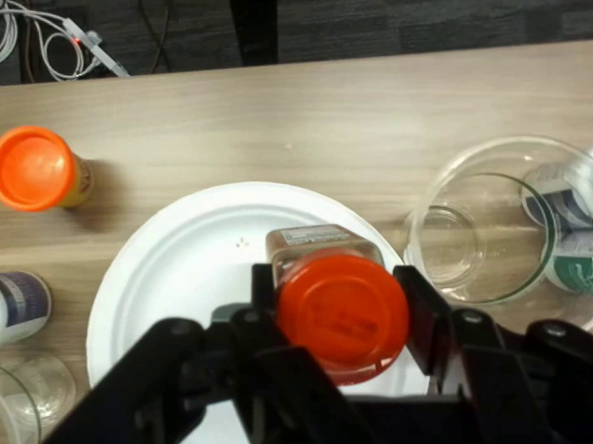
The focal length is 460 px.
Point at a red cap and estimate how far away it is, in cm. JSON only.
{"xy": [342, 310], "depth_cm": 14.8}
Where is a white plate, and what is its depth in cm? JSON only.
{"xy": [179, 272], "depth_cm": 30.4}
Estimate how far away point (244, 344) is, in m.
0.113
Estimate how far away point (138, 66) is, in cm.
144.8
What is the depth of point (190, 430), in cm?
11.7
